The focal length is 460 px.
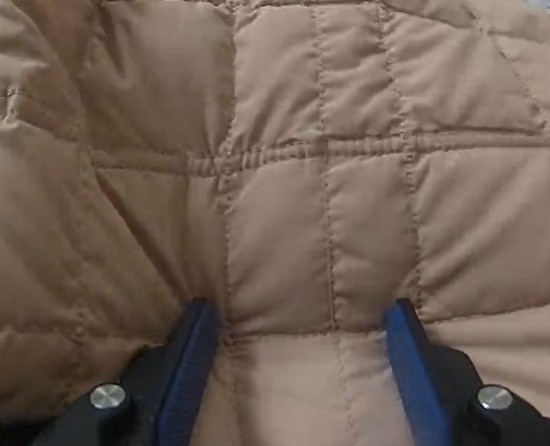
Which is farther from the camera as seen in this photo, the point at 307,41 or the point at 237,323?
the point at 307,41

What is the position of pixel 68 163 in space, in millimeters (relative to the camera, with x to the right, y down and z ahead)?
(-54, -15, 111)

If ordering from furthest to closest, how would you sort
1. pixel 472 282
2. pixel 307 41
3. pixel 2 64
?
pixel 307 41 > pixel 472 282 > pixel 2 64

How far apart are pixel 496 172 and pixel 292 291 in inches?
3.09

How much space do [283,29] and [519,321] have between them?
5.14 inches

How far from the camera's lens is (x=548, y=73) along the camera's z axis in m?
0.171

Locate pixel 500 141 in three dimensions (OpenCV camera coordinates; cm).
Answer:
(7.9, -2.8, 14.6)

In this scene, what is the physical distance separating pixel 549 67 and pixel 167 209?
0.578ft

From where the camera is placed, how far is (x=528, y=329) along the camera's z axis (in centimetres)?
12.4

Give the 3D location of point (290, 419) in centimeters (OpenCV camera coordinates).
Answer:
(0.4, 5.1, 11.3)

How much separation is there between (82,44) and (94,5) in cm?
2.4

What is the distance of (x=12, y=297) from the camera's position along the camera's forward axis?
8.6 cm

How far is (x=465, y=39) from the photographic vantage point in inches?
6.72

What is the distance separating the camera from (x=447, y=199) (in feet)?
0.445

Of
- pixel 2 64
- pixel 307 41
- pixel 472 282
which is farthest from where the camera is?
pixel 307 41

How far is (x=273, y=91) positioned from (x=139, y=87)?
44 millimetres

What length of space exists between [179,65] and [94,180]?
5.2 centimetres

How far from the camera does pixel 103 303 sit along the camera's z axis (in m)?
0.104

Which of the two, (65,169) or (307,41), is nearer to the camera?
(65,169)

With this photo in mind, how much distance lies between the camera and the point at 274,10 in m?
0.166

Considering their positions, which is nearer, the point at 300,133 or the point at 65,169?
the point at 65,169

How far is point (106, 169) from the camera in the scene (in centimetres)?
12.5

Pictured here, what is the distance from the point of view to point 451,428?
0.069 m
